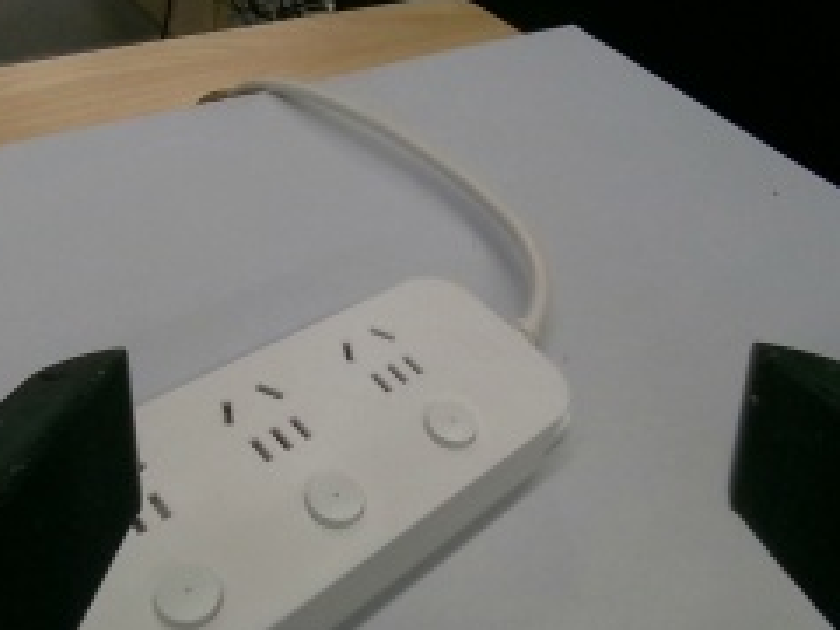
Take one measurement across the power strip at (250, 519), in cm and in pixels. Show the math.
Real size ~ 7.2 cm
Edge pixels: (160, 401), (334, 629)
Apparent size = sqrt((334 - 160)**2 + (629 - 401)**2) = 287 px
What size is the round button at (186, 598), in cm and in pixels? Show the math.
Real size ~ 1.4 cm
Edge pixels: (155, 598), (222, 598)
Apparent size = 222 - 155 = 67 px
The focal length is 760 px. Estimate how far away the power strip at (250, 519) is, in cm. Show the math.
Distance from the camera = focal length * real size / apparent size = 760 * 7.2 / 287 = 19.1 cm
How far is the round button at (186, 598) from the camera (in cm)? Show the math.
Distance from the camera = focal length * real size / apparent size = 760 * 1.4 / 67 = 15.9 cm
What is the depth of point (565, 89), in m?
0.435
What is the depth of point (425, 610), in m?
0.204
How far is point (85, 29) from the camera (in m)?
1.577
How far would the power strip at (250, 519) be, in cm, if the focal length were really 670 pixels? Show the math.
Distance from the camera = focal length * real size / apparent size = 670 * 7.2 / 287 = 16.8 cm
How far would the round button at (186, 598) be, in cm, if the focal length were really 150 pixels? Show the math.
Distance from the camera = focal length * real size / apparent size = 150 * 1.4 / 67 = 3.1 cm
